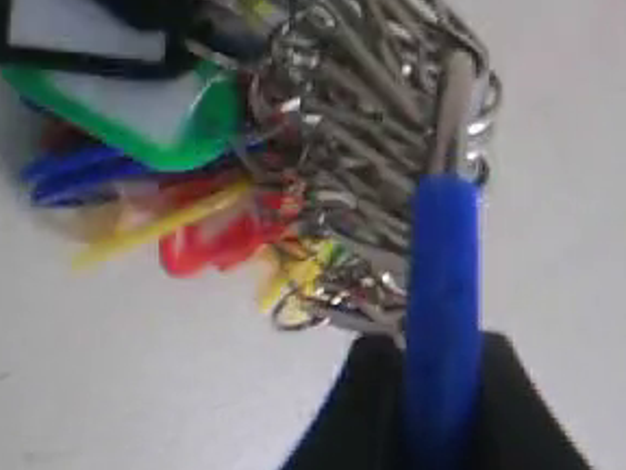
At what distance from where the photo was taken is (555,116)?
0.297 metres

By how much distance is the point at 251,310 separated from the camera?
27.4 cm

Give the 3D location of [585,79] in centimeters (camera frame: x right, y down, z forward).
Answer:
(7.7, -4.4, 29.5)

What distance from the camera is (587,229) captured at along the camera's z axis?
1.090 ft

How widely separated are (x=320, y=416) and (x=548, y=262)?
0.242 metres

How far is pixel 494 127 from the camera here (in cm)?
28.4

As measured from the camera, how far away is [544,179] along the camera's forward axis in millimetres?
309

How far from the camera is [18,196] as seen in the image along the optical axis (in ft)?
0.733

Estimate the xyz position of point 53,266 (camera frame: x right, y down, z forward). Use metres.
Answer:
(-0.054, 0.006, 0.237)

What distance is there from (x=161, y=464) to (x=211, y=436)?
14mm

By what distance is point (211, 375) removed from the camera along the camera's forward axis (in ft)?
0.911

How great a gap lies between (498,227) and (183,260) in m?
0.102

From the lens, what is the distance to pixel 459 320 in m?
0.101

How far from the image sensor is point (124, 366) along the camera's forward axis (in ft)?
0.857

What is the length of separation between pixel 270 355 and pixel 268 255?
3.2cm

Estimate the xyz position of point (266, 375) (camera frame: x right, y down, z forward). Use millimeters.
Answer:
(-12, 36, 288)
